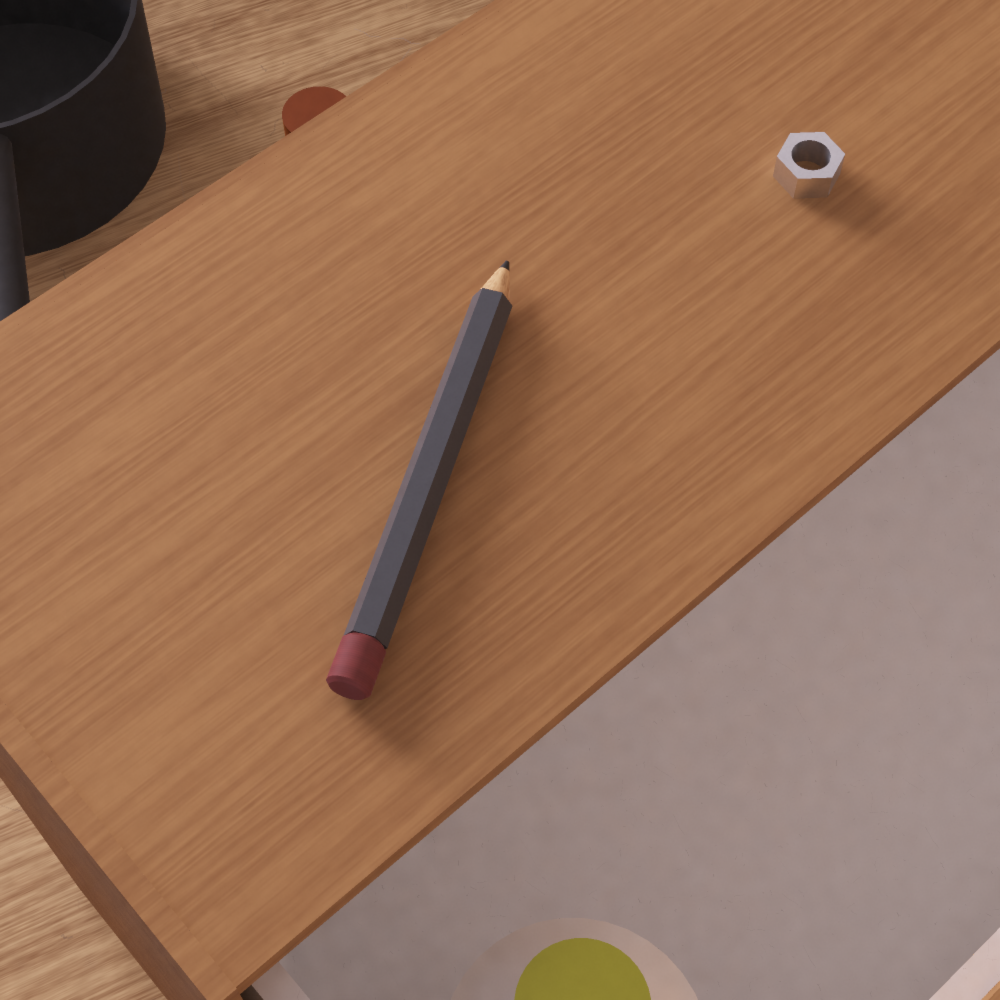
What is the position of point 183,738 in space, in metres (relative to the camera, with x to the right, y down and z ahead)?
(-0.072, 0.054, 0.390)

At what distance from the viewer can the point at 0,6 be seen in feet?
3.104

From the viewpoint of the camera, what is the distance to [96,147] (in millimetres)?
848

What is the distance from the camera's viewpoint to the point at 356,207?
46.6 centimetres

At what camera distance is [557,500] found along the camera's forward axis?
1.381 ft

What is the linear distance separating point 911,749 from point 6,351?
1.019ft

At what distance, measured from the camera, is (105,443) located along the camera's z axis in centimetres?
42.9

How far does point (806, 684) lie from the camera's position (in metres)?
0.573

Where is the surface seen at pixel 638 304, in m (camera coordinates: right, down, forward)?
(0.036, -0.051, 0.450)

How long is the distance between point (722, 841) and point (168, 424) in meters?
0.230

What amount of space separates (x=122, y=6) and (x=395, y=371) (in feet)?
1.801

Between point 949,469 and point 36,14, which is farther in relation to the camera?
point 36,14

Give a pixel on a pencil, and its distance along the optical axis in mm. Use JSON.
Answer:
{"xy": [421, 492], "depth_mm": 410}

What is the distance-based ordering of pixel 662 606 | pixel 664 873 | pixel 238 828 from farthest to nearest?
pixel 664 873, pixel 662 606, pixel 238 828

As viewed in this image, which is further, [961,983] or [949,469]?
[949,469]

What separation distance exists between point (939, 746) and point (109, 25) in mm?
618

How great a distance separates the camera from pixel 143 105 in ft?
2.862

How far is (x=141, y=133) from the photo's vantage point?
2.887ft
